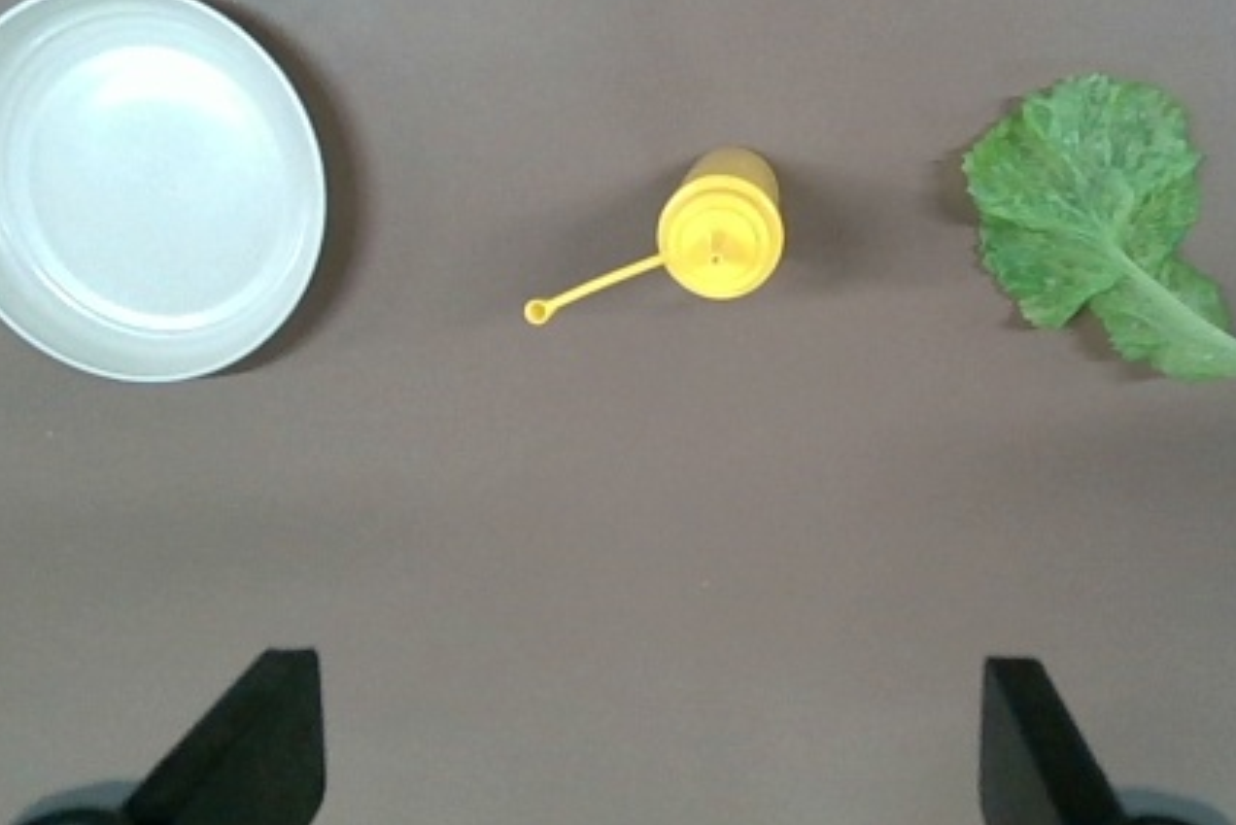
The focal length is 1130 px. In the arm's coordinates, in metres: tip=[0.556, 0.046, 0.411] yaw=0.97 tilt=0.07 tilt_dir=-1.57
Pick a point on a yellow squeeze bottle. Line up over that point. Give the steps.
Yellow squeeze bottle: at (718, 225)
Going straight down, the gripper lands at: (751, 266)
Gap right in the picture ≈ -0.007 m
Gap up in the picture ≈ 0.038 m
Picture right, in the arm's axes = (cos(yaw), sin(yaw)) = (cos(0.97), sin(0.97)) = (0.565, 0.825)
Picture up, in the arm's axes = (-sin(yaw), cos(yaw)) = (-0.825, 0.565)
Move = gap right × picture right + gap up × picture up = -0.007 × (0.565, 0.825) + 0.038 × (-0.825, 0.565) = (-0.035, 0.016) m
Goal = tip + move = (0.556, 0.046) + (-0.035, 0.016) = (0.521, 0.062) m
Distance to move = √((-0.035)² + 0.016²) = 0.038 m
Lined up to begin with (within 0.02 m)? 0.038 ≥ 0.02, so no
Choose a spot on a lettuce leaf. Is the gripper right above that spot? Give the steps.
Lettuce leaf: at (1082, 179)
Going straight down, the gripper lands at: (751, 266)
Gap right in the picture ≈ 0.161 m
Gap up in the picture ≈ 0.043 m
Picture right, in the arm's axes = (cos(yaw), sin(yaw)) = (cos(0.97), sin(0.97)) = (0.565, 0.825)
Picture up, in the arm's axes = (-sin(yaw), cos(yaw)) = (-0.825, 0.565)
Move = gap right × picture right + gap up × picture up = 0.161 × (0.565, 0.825) + 0.043 × (-0.825, 0.565) = (0.055, 0.157) m
Goal = tip + move = (0.556, 0.046) + (0.055, 0.157) = (0.611, 0.203) m
Distance to move = √(0.055² + 0.157²) = 0.166 m
Lined up (within 0.02 m)? 0.166 ≥ 0.02, so no
